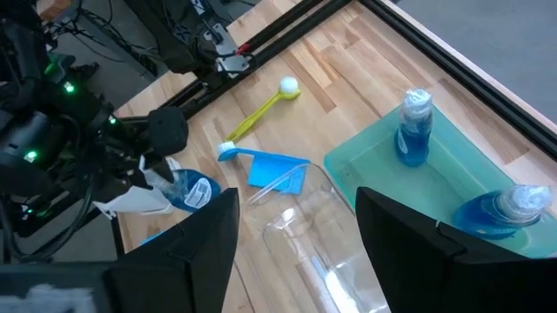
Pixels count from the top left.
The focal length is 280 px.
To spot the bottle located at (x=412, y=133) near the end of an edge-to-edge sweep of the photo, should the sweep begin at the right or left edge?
Left
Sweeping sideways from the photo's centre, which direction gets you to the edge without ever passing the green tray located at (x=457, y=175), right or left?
Left
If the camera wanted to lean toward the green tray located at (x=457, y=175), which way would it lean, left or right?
Right
